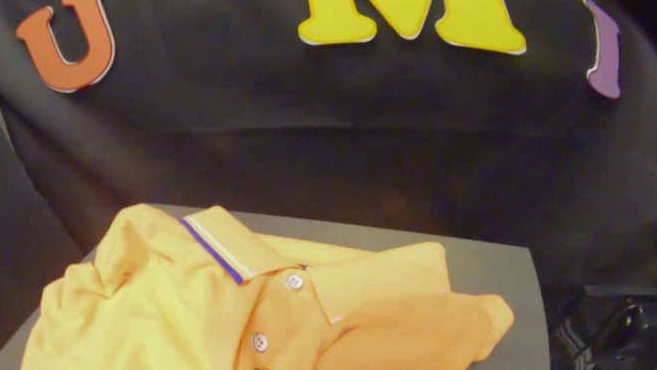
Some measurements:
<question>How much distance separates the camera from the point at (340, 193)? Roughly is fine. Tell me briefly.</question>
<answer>The depth of the point at (340, 193) is 64 centimeters.</answer>
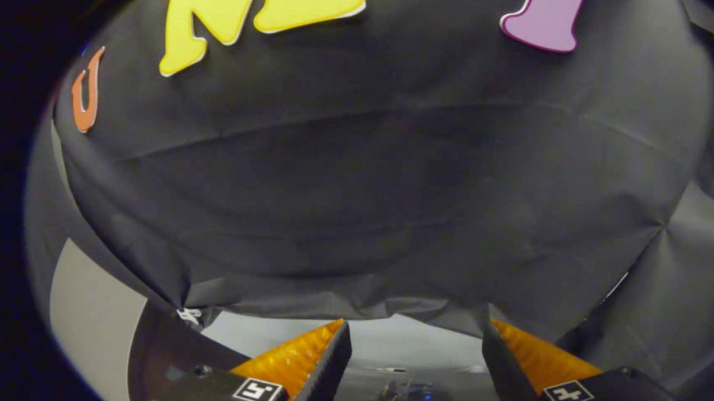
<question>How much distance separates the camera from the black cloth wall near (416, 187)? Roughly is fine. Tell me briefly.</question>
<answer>The depth of the black cloth wall near (416, 187) is 49 centimeters.</answer>
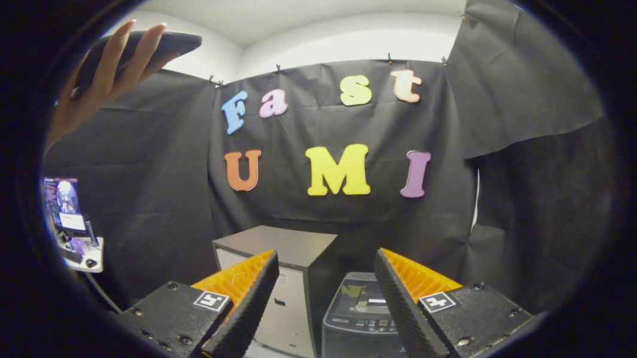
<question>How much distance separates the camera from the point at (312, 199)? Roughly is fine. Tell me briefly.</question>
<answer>The depth of the point at (312, 199) is 113 centimeters.</answer>
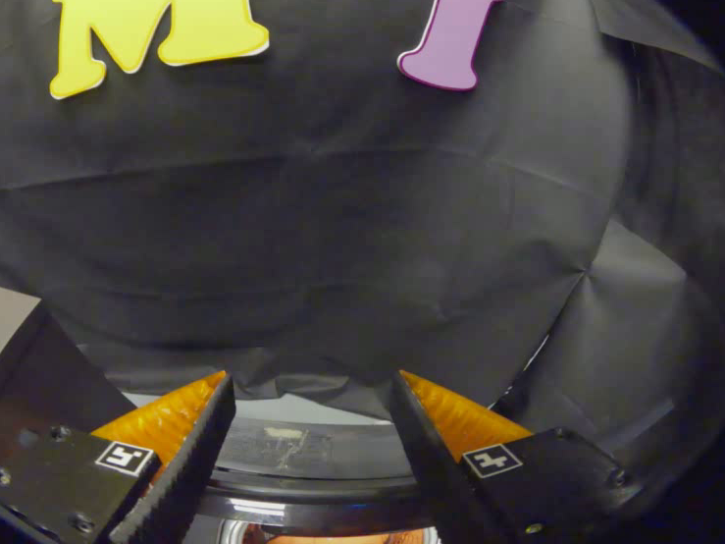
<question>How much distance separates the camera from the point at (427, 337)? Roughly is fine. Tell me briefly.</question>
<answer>The depth of the point at (427, 337) is 75 centimeters.</answer>
